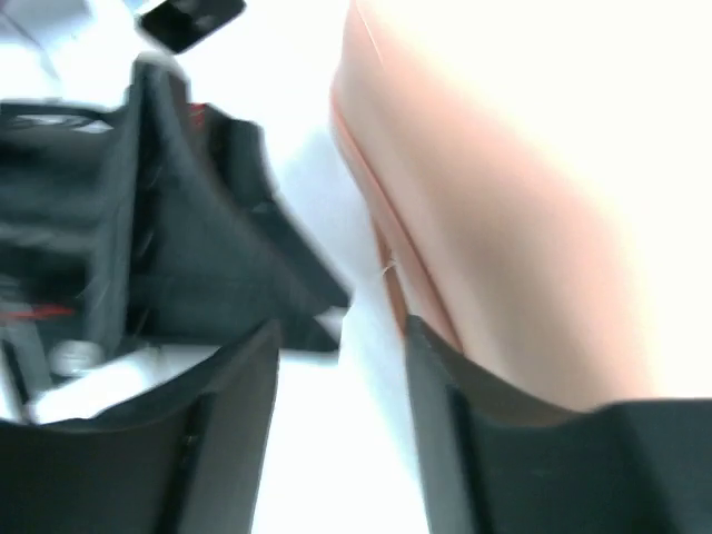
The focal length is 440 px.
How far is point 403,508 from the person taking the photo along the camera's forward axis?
298mm

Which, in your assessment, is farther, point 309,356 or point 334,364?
point 334,364

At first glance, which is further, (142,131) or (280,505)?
(280,505)

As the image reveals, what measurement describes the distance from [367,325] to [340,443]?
0.089 m

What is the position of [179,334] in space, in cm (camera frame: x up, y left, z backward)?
(-2.6, 6.3, -15.3)

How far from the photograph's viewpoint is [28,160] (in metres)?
0.166

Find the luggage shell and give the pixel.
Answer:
(501, 223)

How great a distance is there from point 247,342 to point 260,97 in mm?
357

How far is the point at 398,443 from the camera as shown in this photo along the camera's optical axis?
1.026 ft

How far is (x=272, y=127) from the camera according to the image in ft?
1.341

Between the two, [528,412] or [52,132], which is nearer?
[528,412]

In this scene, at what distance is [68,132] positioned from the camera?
17.2 cm

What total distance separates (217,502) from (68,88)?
496 mm

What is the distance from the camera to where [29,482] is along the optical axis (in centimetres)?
4.1

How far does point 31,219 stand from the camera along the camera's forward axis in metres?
0.166

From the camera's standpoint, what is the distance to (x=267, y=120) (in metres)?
0.411

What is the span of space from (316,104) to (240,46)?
0.362 ft

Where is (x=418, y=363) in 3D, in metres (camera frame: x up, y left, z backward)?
(-0.027, -0.016, -0.117)
